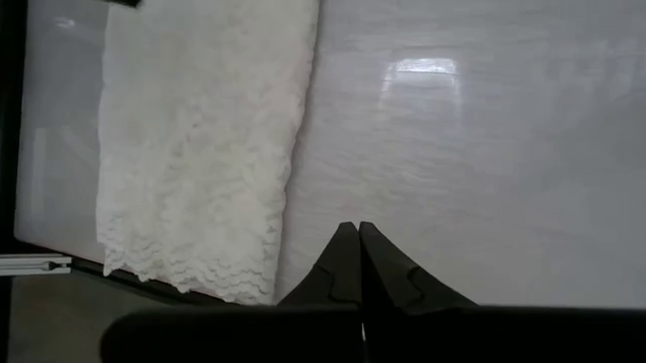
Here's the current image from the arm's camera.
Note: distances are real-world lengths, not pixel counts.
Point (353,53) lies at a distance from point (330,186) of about 0.11 m.
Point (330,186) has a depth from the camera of 0.27 m.
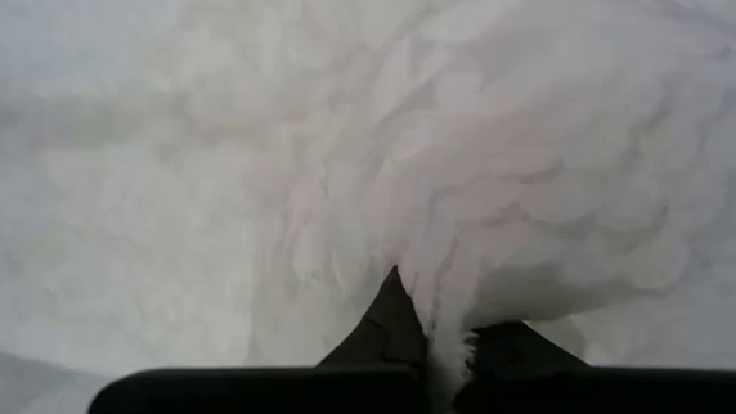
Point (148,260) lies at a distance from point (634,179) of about 0.23 m.
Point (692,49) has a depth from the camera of 0.15 m.
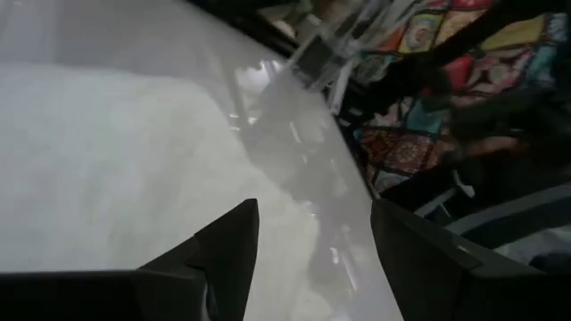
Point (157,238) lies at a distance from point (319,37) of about 0.44 m.
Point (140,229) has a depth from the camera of 0.21 m.
